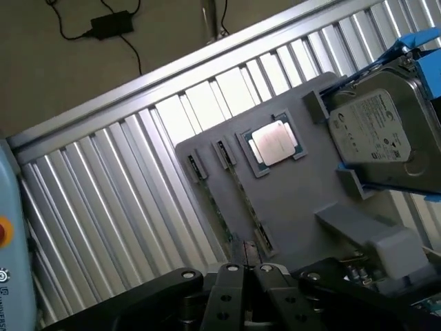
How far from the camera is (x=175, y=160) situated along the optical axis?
32.8cm

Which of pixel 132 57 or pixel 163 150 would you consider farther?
pixel 132 57

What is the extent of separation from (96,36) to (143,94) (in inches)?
40.37

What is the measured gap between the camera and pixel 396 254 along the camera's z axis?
18.2cm

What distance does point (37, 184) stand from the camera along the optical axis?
1.081ft

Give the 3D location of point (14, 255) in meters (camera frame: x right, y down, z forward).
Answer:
(-0.224, 0.095, 0.292)

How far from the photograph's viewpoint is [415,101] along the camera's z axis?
17.3 centimetres

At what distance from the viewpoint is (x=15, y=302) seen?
0.982 feet

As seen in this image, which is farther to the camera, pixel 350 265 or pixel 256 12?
pixel 256 12

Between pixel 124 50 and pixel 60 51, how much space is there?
283 millimetres

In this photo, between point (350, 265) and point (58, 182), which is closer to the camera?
point (350, 265)

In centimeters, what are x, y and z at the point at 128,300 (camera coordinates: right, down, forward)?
(-2.8, 4.1, 8.4)

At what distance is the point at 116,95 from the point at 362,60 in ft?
0.968

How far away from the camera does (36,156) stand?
1.075 ft

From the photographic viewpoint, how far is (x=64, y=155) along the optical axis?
0.332 metres

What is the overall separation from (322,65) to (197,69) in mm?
148

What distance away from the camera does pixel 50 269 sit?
33.4 cm
